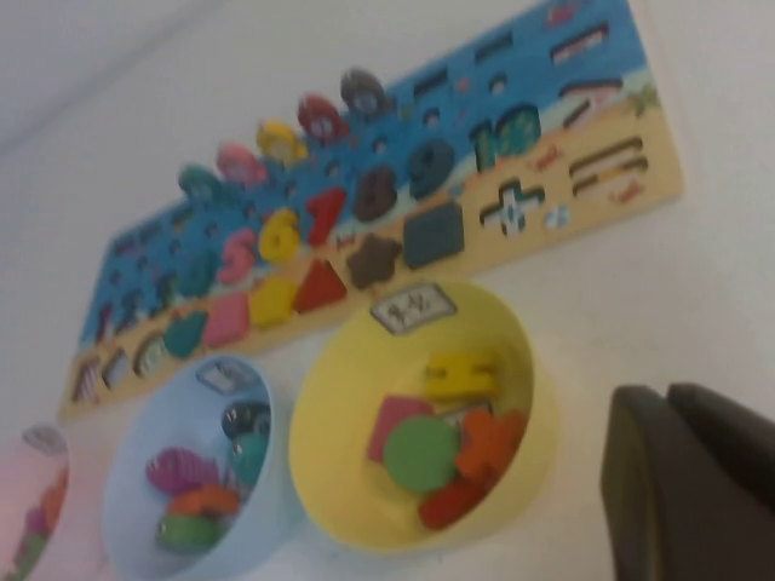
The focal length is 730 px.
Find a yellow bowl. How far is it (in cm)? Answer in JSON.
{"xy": [375, 357], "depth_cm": 35.0}
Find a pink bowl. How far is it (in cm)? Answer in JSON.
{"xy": [74, 556], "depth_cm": 44.0}
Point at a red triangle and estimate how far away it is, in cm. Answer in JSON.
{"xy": [321, 289], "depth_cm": 42.7}
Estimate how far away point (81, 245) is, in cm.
69.3
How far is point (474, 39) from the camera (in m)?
0.462
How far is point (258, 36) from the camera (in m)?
0.666
